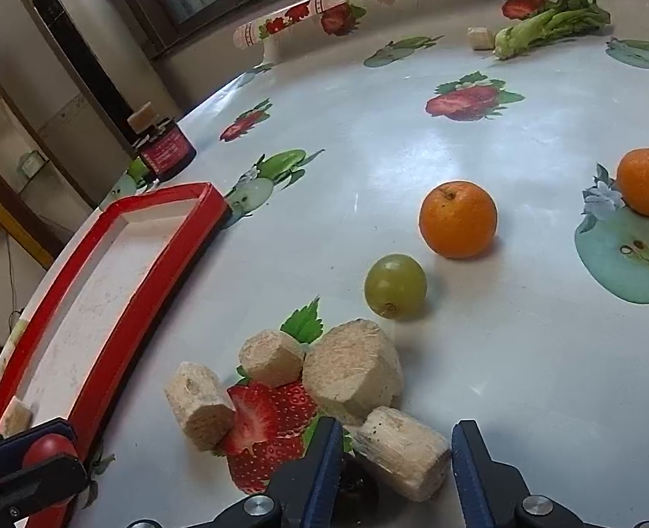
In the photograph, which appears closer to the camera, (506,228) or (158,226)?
(506,228)

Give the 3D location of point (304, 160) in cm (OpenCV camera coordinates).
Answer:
(-1.8, -8.1, 30.7)

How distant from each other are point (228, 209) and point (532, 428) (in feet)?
0.839

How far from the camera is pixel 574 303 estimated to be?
136 millimetres

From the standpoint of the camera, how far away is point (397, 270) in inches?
6.26

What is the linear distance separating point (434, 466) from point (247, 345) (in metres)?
0.103

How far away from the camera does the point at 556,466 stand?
10.1cm

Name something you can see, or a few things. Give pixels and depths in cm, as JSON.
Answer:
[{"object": "cork-like block", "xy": [404, 459], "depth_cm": 10.4}]

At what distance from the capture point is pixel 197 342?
8.77 inches

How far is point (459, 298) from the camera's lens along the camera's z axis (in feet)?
0.534

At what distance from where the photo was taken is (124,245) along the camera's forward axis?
37.7 centimetres

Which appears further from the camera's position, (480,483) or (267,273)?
(267,273)

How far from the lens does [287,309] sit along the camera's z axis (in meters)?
0.205

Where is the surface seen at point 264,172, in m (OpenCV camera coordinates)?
(-0.051, -0.077, 0.328)

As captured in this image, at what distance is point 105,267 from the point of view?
1.214 ft

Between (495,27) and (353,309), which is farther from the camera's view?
(495,27)

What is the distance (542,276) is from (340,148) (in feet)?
0.625

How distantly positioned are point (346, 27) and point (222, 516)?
24.10 inches
